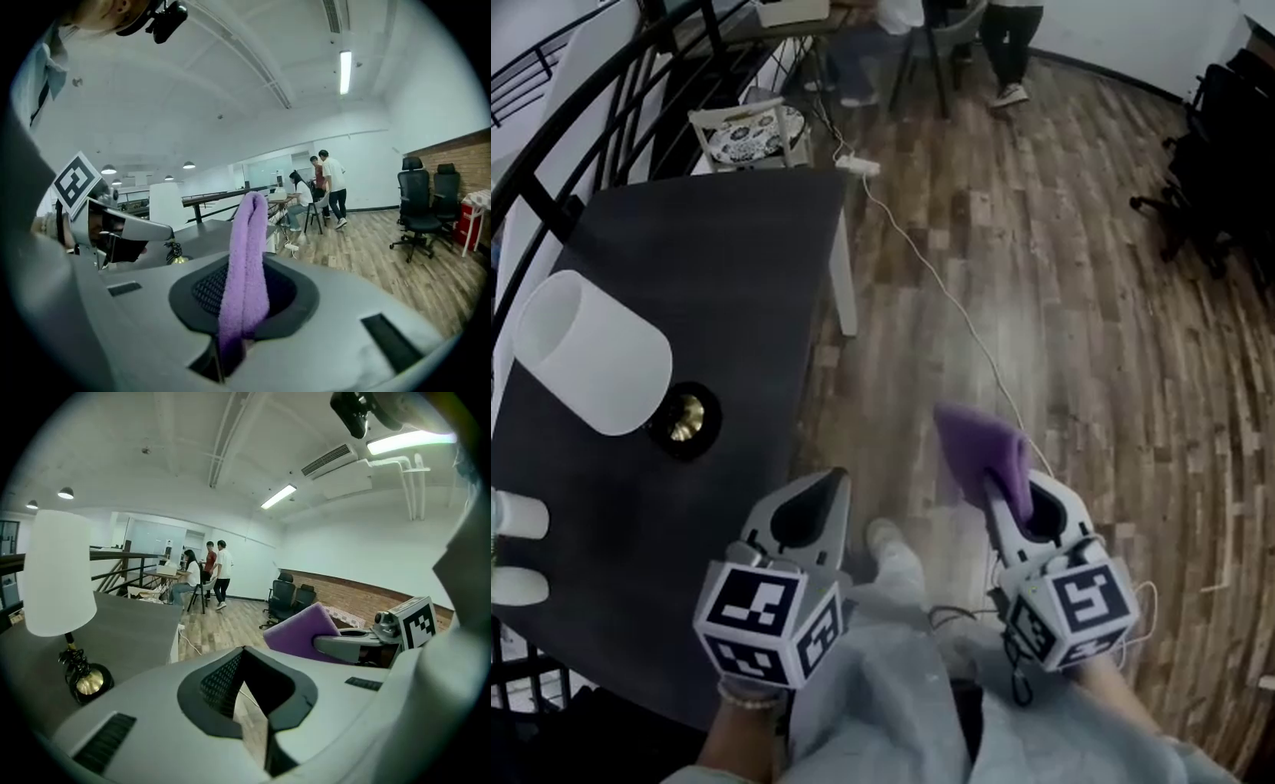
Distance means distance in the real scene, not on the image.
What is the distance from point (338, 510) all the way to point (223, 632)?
12.454 ft

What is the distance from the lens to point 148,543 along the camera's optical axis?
11.927 ft

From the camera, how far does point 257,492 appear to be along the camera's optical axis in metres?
2.804

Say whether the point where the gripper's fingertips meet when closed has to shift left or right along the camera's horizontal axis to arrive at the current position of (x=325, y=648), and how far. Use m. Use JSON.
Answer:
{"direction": "right", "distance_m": 0.112}

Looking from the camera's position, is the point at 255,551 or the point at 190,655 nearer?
the point at 190,655

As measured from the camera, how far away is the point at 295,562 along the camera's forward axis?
341.1 cm

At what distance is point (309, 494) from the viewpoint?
2103 millimetres

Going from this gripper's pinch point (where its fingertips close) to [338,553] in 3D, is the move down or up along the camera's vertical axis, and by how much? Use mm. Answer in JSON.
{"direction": "up", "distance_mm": 827}

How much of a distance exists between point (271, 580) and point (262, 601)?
0.871 m

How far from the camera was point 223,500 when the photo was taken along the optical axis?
3.033m

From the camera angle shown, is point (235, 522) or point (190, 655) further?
point (235, 522)

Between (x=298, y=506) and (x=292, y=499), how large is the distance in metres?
0.934

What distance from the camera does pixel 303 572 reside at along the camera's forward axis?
319.3cm

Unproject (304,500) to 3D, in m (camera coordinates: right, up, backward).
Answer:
(1.523, 2.264, -2.381)

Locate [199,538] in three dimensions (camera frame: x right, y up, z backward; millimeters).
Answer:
(-2033, 2177, -4728)

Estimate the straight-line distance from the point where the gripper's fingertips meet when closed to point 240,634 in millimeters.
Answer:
1933

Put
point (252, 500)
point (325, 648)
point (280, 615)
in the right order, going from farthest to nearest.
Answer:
point (252, 500), point (280, 615), point (325, 648)

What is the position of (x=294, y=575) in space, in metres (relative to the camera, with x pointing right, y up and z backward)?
(1.556, 0.355, -3.509)

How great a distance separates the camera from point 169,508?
2.545 metres

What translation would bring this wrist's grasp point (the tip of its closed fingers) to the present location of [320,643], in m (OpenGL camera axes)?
(0.108, -0.034, -0.040)

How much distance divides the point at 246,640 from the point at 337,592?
2.286 metres

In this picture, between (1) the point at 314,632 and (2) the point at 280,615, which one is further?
(2) the point at 280,615

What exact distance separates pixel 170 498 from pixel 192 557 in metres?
2.245

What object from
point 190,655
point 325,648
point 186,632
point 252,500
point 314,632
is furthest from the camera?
point 252,500

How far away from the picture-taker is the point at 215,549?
358.5cm

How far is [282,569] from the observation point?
13.241ft

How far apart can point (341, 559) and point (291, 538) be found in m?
1.916
